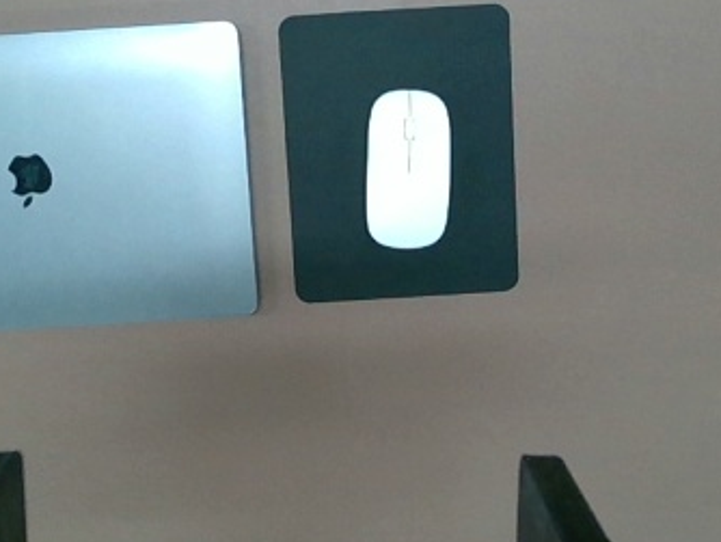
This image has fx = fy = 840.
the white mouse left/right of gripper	right
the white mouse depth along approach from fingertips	440 millimeters
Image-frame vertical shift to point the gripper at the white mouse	up
